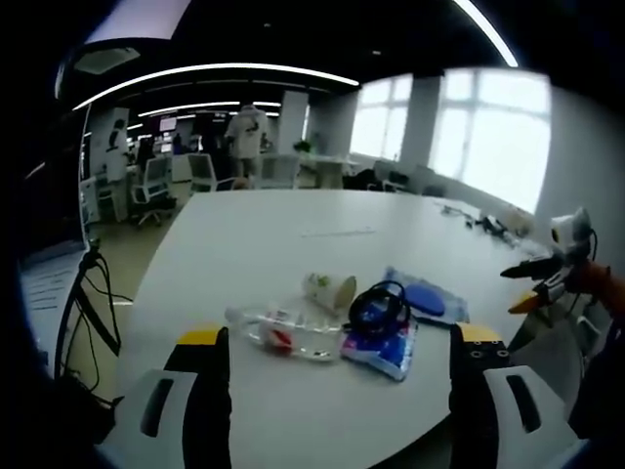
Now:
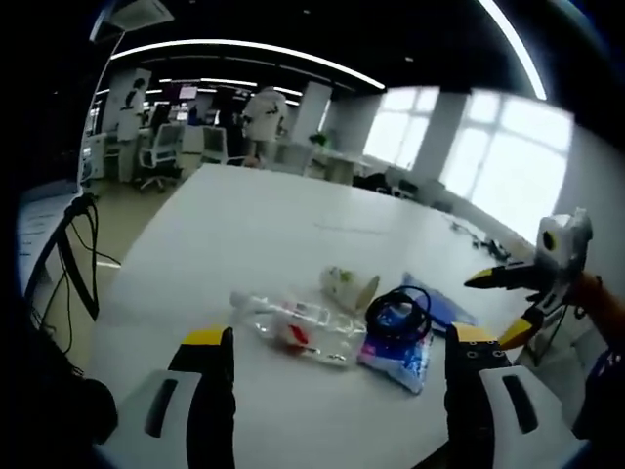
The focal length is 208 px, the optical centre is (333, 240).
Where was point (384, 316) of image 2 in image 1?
[366, 312]
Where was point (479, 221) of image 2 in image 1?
[471, 199]
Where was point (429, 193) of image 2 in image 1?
[419, 181]
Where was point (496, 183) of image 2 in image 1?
[484, 158]
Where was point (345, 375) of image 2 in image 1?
[330, 369]
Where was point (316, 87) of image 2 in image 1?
[292, 95]
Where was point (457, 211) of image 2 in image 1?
[449, 193]
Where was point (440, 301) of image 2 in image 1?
[426, 289]
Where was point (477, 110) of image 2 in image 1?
[453, 90]
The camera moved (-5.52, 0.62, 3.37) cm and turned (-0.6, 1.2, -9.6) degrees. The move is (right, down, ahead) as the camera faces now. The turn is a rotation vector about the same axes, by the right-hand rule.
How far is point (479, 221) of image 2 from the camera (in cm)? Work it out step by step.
Same point in image 1: (471, 199)
Lens distortion: too large to triangulate
Depth ≈ 213.3 cm
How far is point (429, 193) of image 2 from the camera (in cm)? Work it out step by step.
Same point in image 1: (419, 181)
Lens distortion: too large to triangulate
Depth ≈ 221.5 cm
